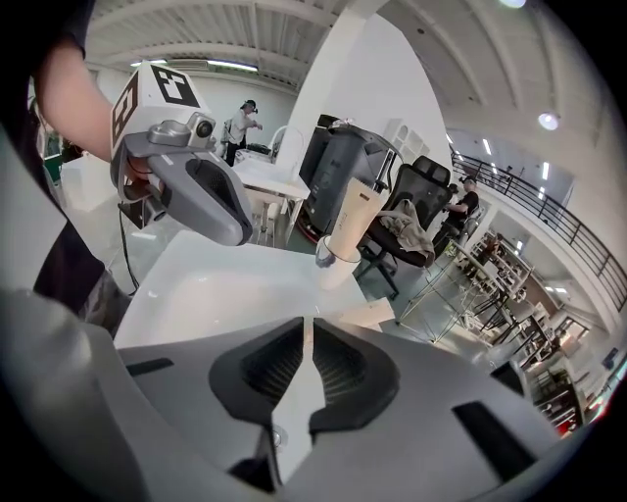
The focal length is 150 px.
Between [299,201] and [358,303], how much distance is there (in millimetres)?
718

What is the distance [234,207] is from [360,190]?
5.33 inches

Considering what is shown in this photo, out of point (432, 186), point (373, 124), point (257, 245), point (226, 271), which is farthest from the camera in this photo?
point (373, 124)

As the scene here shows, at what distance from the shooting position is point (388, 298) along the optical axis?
1.13 meters

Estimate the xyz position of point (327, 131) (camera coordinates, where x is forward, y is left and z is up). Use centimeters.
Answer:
(138.7, -18.6, 126.1)

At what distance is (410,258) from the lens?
2.827 ft

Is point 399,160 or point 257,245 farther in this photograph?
point 399,160

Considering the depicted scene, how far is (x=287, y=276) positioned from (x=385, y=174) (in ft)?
4.20

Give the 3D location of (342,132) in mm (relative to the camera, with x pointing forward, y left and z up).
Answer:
(1061, -268, 963)

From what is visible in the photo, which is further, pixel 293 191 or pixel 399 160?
pixel 399 160

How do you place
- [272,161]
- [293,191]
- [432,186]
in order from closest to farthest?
1. [293,191]
2. [432,186]
3. [272,161]

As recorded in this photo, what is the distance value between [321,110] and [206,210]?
1.58 metres

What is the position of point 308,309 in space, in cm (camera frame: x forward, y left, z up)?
(24.9, 0.5, -11.0)

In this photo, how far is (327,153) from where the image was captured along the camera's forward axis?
1.26 m

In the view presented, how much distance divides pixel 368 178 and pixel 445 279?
2.48 metres

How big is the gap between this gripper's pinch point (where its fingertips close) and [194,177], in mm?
143

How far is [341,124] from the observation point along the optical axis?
0.99m

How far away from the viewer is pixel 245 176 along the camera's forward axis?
71.0cm

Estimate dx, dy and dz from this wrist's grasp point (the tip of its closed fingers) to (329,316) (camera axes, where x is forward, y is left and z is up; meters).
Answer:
(0.131, -0.039, -0.065)

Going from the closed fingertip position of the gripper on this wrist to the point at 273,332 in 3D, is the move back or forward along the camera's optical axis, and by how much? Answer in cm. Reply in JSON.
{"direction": "back", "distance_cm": 2.5}

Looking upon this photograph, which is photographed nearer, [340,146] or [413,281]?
[340,146]

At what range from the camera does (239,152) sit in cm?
139.1

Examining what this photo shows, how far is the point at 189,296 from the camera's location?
0.592ft

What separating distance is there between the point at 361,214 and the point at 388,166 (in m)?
1.27

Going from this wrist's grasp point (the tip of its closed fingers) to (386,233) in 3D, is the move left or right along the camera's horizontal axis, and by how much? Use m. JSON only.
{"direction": "right", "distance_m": 0.560}

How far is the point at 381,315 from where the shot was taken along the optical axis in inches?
10.17

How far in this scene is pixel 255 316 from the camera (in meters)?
0.21
